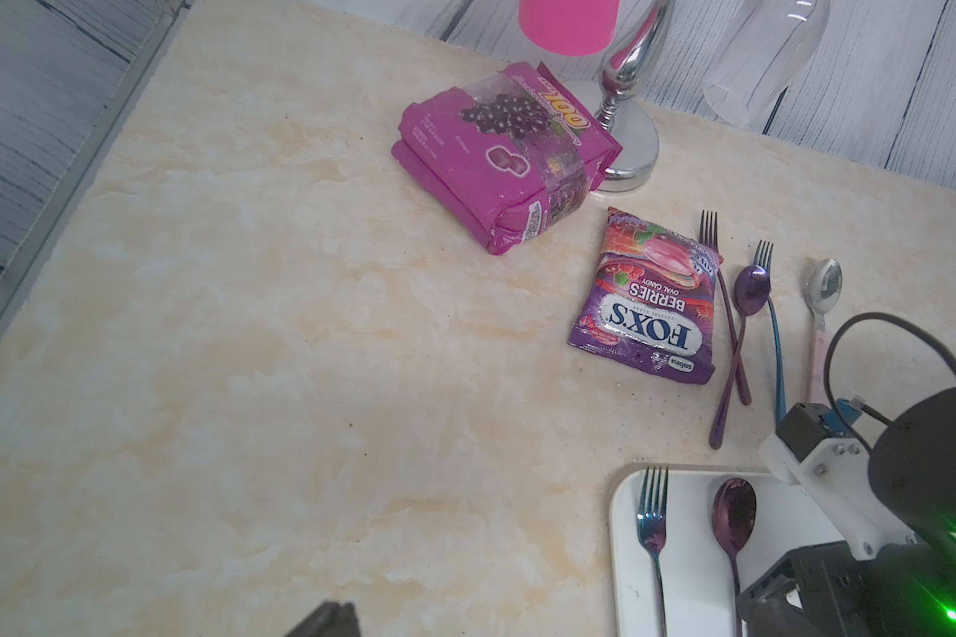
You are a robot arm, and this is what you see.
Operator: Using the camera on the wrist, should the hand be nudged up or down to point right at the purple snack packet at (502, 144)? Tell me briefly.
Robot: Needs to go up.
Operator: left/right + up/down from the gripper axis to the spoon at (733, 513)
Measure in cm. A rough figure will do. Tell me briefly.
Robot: Go 15 cm to the right and 15 cm down.
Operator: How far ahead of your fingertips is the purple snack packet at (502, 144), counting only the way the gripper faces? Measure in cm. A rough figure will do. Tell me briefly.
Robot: 32 cm ahead.
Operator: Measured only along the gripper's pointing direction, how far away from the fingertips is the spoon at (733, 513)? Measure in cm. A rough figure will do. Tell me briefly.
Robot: Roughly 17 cm ahead of the tips.
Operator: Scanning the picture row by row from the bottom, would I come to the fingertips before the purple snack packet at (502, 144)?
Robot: Yes.
